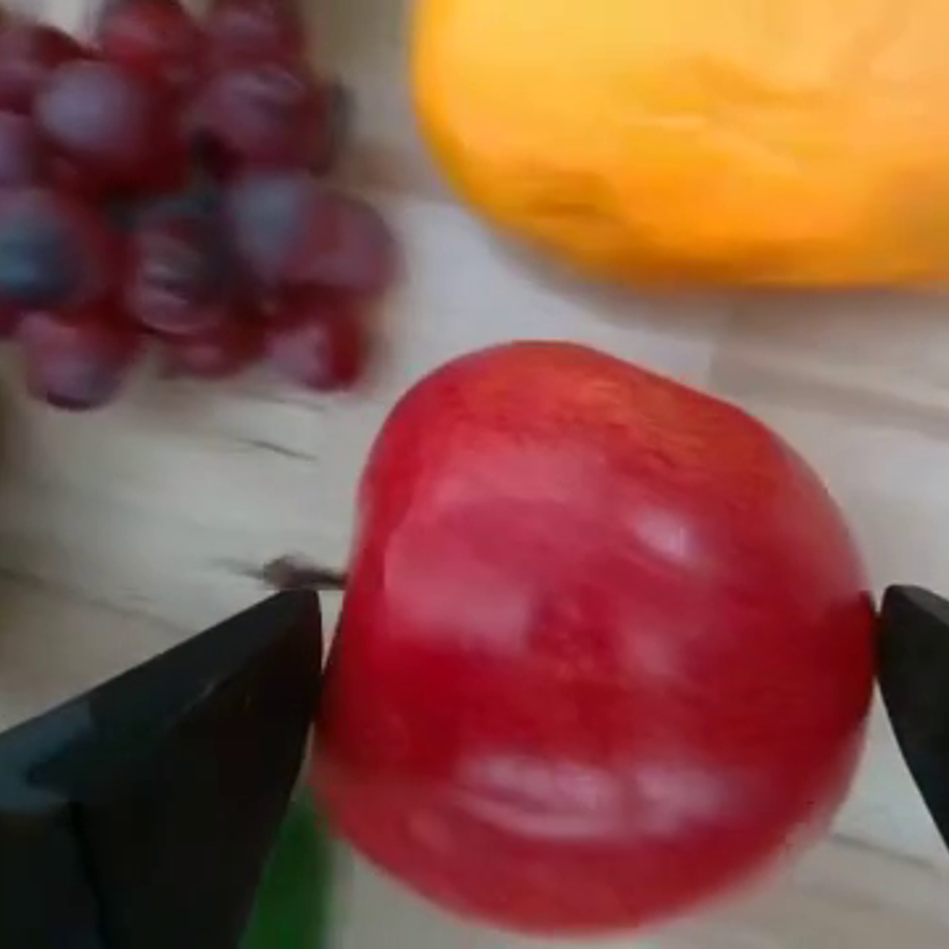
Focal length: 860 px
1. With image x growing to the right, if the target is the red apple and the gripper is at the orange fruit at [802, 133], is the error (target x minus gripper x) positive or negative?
negative
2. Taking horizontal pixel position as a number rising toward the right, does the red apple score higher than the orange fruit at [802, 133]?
no
